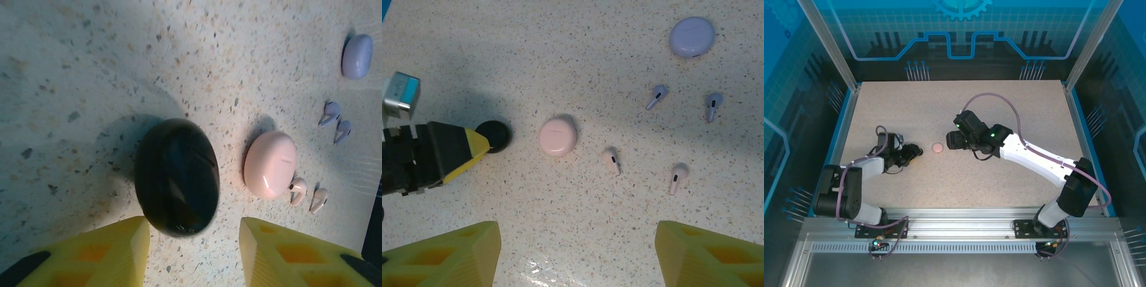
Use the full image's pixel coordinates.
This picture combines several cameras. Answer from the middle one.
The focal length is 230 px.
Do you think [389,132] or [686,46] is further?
[686,46]

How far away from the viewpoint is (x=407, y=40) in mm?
433

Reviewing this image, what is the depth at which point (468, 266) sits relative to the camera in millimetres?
69

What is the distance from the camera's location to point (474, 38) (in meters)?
0.389

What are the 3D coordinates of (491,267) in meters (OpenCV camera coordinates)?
(-0.031, 0.045, 0.087)

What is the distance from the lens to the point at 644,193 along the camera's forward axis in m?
0.269

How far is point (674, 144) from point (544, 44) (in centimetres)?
23.2

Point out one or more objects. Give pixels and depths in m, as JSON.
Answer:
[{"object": "shut pink case", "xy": [557, 136], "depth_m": 0.290}]

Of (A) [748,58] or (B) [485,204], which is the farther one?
(B) [485,204]

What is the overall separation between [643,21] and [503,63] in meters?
0.212

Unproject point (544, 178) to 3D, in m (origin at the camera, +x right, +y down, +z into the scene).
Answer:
(-0.038, 0.043, 0.305)

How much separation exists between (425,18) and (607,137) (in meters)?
0.415

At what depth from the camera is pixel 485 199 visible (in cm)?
32.3

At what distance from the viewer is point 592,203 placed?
0.927ft

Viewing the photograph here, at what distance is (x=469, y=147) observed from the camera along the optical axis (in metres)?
0.260

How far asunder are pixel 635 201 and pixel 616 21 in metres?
0.242

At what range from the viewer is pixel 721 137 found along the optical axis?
0.259 meters

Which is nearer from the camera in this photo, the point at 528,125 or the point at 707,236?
the point at 707,236
